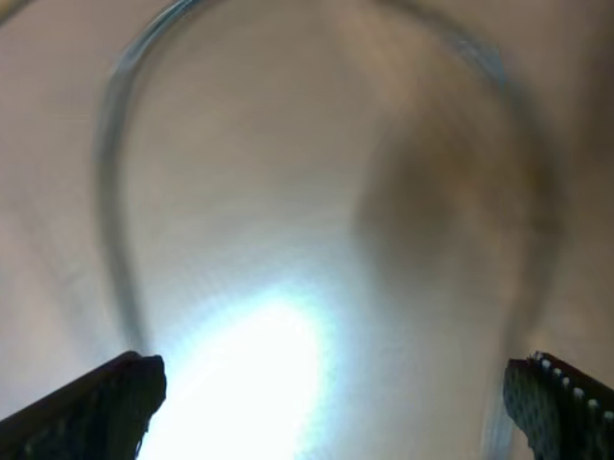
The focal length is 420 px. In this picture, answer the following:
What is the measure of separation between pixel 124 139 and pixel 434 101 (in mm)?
149

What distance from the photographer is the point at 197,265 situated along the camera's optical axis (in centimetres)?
20.5

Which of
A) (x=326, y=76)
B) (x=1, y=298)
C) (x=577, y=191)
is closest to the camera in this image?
(x=577, y=191)

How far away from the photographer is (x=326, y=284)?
190mm

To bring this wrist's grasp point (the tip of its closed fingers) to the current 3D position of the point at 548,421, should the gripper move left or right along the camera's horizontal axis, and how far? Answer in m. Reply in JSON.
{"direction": "right", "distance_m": 0.043}

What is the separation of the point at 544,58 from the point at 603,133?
0.039 metres

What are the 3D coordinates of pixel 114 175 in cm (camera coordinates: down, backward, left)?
(-2.7, -21.3, 9.5)

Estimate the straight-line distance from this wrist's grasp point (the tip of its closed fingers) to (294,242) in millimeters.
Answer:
102

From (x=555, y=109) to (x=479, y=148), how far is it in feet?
0.113

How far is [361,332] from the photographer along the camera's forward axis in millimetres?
187

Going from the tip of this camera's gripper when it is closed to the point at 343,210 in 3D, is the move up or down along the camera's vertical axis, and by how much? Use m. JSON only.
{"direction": "up", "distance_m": 0.043}

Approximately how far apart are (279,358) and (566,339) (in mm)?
126

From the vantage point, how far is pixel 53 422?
67 millimetres

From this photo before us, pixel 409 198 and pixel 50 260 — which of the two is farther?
pixel 50 260

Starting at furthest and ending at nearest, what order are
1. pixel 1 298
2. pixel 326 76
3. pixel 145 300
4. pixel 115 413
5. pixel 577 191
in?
pixel 1 298, pixel 145 300, pixel 326 76, pixel 577 191, pixel 115 413

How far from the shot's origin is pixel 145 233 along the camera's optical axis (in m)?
0.211

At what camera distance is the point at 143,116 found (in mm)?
208

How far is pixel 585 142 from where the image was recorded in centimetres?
16.1

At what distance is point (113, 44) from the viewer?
211 millimetres

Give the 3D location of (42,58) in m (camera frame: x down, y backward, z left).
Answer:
(-0.088, -0.220, 0.134)

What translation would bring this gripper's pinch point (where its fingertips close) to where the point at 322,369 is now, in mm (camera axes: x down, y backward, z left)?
(31, -97, -1)

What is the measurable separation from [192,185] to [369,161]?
0.085 m

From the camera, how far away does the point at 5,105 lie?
0.227 m

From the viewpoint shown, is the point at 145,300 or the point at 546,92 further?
the point at 145,300

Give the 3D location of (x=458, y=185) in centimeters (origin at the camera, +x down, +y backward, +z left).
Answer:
(-1.9, -17.4, -6.5)

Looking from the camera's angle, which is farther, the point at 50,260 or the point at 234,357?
the point at 50,260

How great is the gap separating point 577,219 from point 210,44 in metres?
0.181
